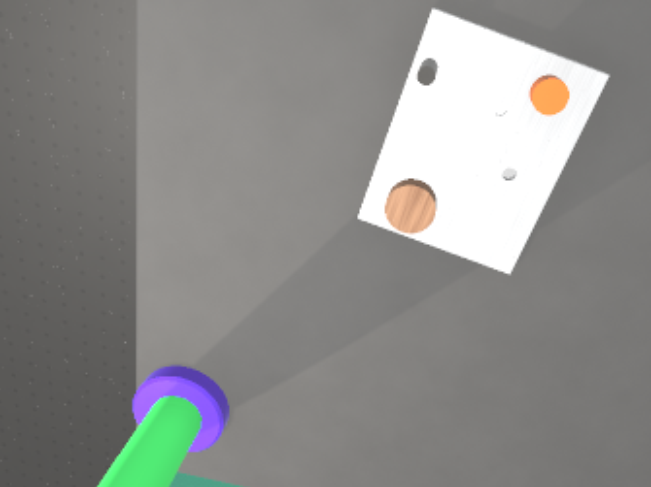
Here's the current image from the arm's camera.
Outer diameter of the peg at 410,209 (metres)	0.038 metres
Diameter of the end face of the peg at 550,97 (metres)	0.024 metres
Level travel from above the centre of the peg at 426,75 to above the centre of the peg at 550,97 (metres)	0.084 metres
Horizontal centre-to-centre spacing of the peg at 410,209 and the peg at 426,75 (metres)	0.101 metres
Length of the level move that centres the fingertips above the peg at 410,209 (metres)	0.087 metres
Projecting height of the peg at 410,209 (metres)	0.016 metres
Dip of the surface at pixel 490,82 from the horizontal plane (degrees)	0 degrees
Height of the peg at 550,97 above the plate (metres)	0.017 metres
